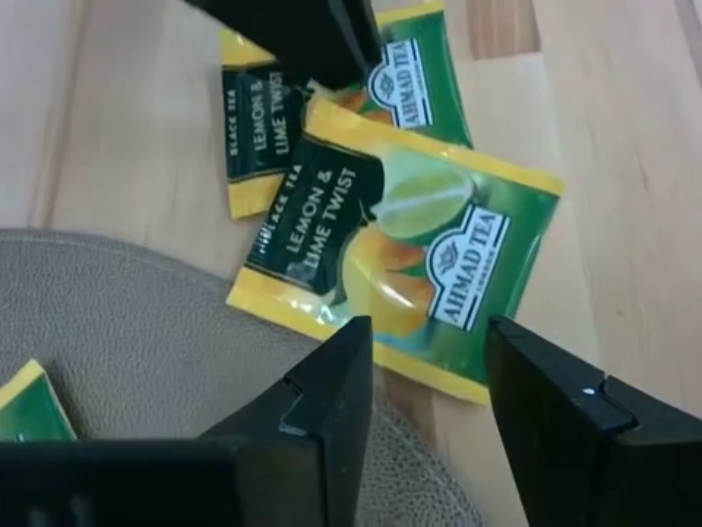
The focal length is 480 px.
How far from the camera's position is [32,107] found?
0.584 ft

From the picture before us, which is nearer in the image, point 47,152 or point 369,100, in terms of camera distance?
point 369,100

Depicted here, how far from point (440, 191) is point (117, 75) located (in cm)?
12.5

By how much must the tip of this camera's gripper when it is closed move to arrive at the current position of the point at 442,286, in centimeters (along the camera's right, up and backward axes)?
(0.4, 1.2, -1.5)

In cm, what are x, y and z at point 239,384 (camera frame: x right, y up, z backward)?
(-3.0, -3.2, -13.1)

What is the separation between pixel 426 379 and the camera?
11.9 centimetres

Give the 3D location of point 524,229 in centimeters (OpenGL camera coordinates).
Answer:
(4.6, 0.9, -12.4)

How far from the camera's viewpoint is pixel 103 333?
144mm

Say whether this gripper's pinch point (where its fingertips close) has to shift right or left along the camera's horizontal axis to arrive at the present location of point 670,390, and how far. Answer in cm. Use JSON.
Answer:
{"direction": "right", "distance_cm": 5.7}

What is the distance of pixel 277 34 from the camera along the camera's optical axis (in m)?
0.11

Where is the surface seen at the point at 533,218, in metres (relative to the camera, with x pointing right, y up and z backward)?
(0.049, 0.012, -0.124)

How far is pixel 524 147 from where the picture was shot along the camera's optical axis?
13.5cm

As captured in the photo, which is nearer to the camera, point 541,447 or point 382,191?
point 541,447

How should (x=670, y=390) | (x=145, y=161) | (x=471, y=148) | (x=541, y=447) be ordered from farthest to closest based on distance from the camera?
1. (x=145, y=161)
2. (x=471, y=148)
3. (x=670, y=390)
4. (x=541, y=447)

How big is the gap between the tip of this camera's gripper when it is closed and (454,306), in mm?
17

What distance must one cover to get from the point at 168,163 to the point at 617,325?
0.14 metres

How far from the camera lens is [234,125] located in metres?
0.15

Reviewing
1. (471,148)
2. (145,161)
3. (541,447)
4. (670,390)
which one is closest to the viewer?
(541,447)

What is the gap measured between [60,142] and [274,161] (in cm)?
8.0

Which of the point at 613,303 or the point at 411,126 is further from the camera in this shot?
the point at 411,126

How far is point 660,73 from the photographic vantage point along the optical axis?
0.13m

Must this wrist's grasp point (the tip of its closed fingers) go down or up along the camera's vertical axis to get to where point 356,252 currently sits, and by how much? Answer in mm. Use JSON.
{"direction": "up", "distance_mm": 21}

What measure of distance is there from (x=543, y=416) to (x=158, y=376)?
0.10 m

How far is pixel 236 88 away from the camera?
15.7 centimetres

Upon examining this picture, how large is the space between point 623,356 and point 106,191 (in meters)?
0.16

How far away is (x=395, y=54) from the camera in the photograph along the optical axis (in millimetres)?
149

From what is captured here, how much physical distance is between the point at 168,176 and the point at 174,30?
0.06m
